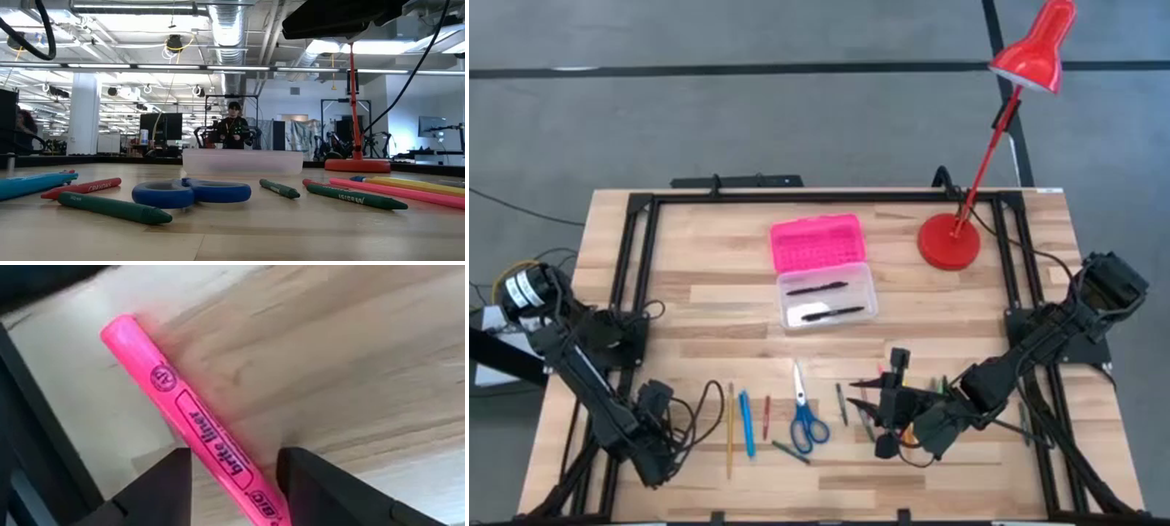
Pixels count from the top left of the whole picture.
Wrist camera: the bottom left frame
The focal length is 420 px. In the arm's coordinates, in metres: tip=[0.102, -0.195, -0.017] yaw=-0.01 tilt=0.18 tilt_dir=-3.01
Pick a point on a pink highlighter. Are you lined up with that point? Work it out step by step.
Pink highlighter: pixel (195, 423)
Spot straight below the gripper: (242, 467)
Offset right in the image ≈ -0.010 m
Offset up in the image ≈ 0.016 m
Image right, in the arm's axes = (cos(yaw), sin(yaw)) = (cos(-0.01), sin(-0.01)) = (1.000, -0.010)
Image up, in the arm's axes = (-sin(yaw), cos(yaw)) = (0.010, 1.000)
Move = offset right * image right + offset up * image up = -0.010 * (1.000, -0.010) + 0.016 * (0.010, 1.000) = (-0.010, 0.016) m
Goal = tip + move = (0.102, -0.195) + (-0.010, 0.016) = (0.092, -0.179) m
Distance to move = sqrt((-0.010)^2 + 0.016^2) = 0.019 m
Lined up (within 0.02 m)? 0.019 < 0.02, so yes
